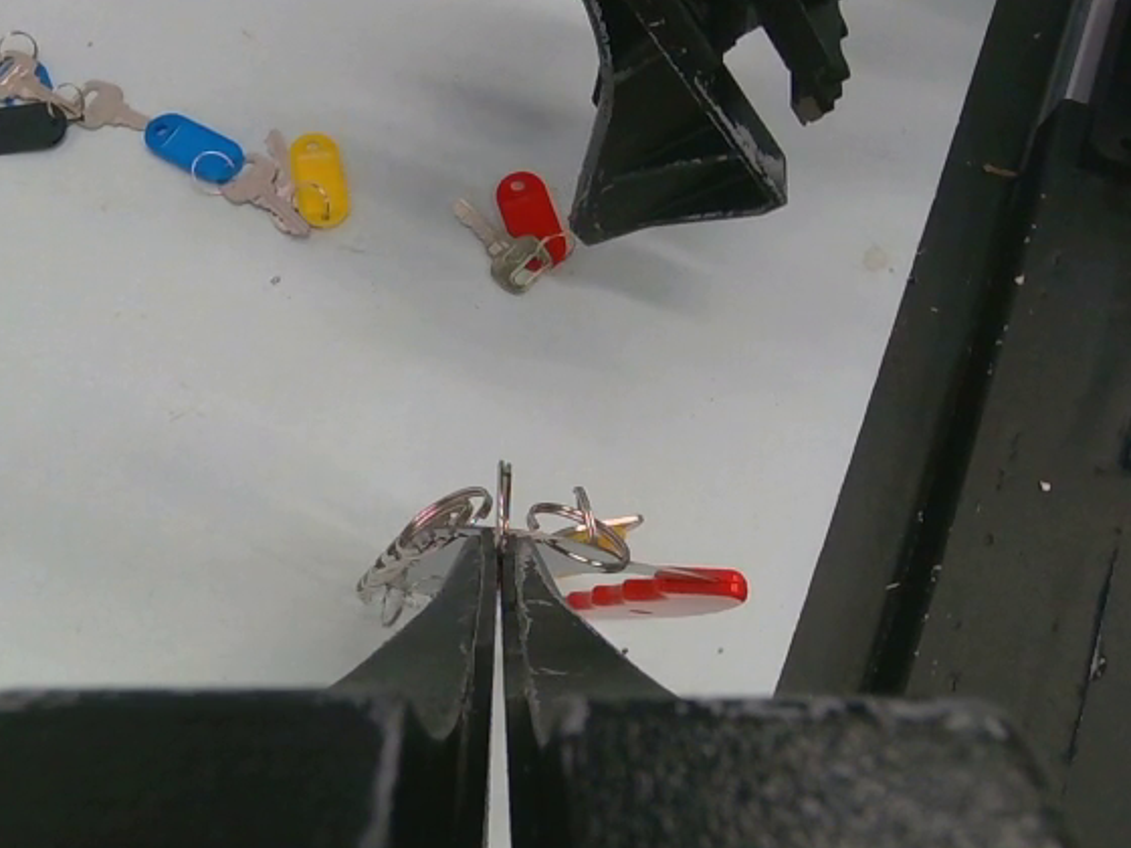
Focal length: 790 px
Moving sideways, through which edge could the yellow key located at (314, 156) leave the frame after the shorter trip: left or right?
left

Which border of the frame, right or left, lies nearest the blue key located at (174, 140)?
left

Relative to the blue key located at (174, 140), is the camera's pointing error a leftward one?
no

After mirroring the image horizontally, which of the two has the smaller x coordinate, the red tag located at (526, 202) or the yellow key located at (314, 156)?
the red tag

